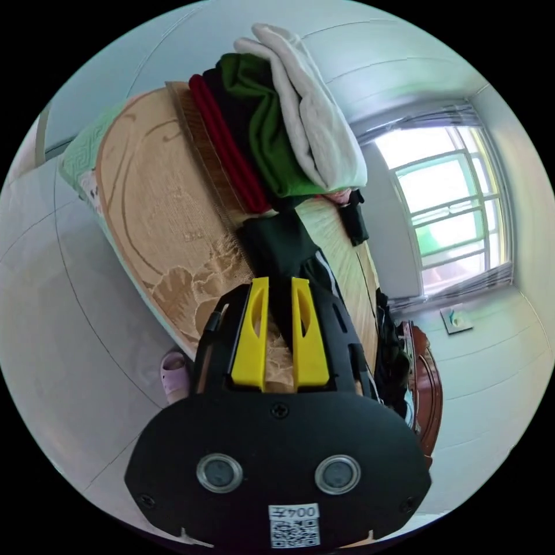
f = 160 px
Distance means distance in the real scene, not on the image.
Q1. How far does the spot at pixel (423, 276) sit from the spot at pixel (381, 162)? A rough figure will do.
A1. 2.0 m

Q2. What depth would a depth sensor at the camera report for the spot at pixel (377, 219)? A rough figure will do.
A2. 2.1 m

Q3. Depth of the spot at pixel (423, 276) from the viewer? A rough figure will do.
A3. 2.1 m

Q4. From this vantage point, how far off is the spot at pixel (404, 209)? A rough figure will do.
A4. 1.8 m

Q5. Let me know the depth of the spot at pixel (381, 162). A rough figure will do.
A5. 1.7 m

